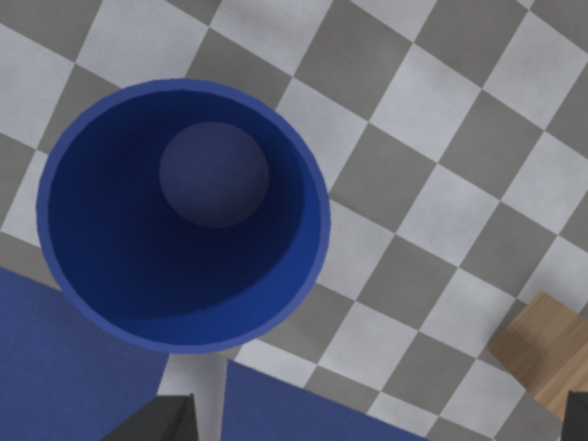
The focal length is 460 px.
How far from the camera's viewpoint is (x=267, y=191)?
228mm

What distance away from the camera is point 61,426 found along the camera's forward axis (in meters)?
0.957

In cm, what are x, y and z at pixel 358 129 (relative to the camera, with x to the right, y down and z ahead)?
(3.3, -4.6, 23.1)

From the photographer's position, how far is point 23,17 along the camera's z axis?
0.677 feet

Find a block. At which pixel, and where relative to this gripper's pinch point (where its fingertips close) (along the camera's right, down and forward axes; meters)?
(565, 355), offset (0.120, 0.029, 0.132)

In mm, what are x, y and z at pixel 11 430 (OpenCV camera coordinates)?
(-560, 418, 949)

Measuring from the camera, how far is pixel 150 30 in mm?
212

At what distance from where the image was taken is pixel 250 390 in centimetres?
97.7

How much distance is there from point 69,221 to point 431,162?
0.567ft

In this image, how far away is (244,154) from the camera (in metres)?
0.225

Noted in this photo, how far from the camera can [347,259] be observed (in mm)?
248

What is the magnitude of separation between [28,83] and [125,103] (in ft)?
0.378

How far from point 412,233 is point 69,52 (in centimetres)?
18.8

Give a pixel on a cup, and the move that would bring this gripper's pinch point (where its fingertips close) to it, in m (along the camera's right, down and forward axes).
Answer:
(183, 216), offset (-0.072, -0.042, 0.138)

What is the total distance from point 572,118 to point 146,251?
0.227 meters

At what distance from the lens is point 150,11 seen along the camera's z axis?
0.210m
